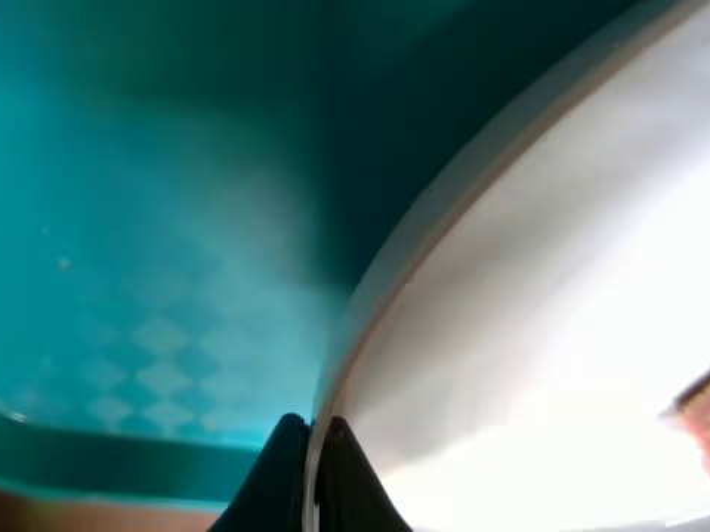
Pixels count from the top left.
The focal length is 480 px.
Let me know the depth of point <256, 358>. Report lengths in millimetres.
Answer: Roughly 128 millimetres.
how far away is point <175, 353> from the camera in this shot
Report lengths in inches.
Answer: Roughly 4.9 inches.
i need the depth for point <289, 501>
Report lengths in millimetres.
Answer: Roughly 61 millimetres.
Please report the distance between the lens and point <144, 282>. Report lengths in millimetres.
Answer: Roughly 110 millimetres.
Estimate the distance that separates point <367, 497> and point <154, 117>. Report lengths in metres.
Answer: Roughly 0.073 metres.
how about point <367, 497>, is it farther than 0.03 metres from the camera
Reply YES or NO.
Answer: YES.
